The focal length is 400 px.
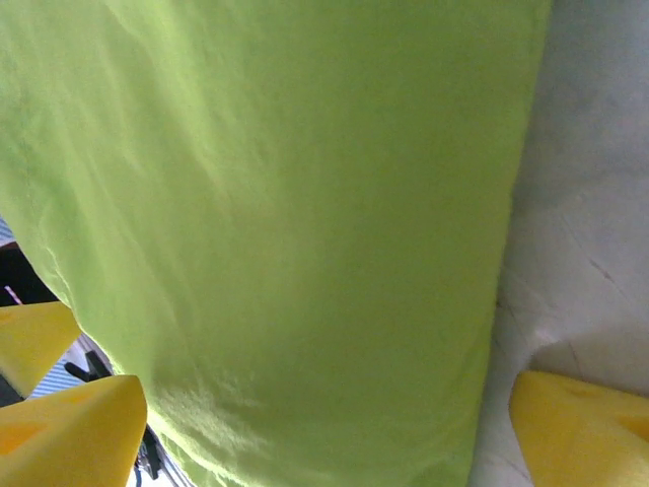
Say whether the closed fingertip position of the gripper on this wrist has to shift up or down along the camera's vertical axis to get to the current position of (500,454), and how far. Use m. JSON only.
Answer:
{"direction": "down", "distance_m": 0.021}

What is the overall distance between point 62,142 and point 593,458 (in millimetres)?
148

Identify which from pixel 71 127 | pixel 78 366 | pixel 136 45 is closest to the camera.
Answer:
pixel 136 45

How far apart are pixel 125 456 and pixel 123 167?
0.225 ft

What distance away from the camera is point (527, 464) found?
8.7cm

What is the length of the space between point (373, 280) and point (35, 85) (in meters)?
0.118

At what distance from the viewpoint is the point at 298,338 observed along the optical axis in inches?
3.46

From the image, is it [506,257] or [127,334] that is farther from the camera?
[127,334]

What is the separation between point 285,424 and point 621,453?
6.5cm

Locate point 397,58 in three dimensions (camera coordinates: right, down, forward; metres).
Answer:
(0.013, -0.030, 0.064)

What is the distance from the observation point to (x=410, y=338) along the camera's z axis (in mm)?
83

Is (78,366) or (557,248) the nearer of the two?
(557,248)

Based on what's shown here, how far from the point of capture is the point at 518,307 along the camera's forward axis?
0.297 ft

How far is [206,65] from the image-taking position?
77 millimetres

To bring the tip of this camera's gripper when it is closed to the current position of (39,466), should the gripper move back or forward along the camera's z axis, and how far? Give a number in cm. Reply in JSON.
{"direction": "back", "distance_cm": 3.1}

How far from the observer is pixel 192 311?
0.101 m

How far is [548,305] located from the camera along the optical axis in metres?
0.085

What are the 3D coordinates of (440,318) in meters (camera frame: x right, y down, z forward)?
(0.025, 0.015, 0.081)

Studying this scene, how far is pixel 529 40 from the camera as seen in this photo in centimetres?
6.7

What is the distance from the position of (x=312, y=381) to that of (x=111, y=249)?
71 mm

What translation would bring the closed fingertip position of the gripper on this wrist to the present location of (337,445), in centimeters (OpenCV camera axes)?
(0.3, 1.3, 0.1)

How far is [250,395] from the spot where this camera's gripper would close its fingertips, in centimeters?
1.9

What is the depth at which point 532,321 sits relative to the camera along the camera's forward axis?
0.089 m

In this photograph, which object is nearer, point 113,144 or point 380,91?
point 380,91

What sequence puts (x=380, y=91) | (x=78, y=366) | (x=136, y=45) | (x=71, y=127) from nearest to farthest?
(x=380, y=91) → (x=136, y=45) → (x=71, y=127) → (x=78, y=366)

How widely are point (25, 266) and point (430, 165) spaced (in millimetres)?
302

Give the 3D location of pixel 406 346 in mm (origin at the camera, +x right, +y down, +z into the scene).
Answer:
(18, 21, 84)
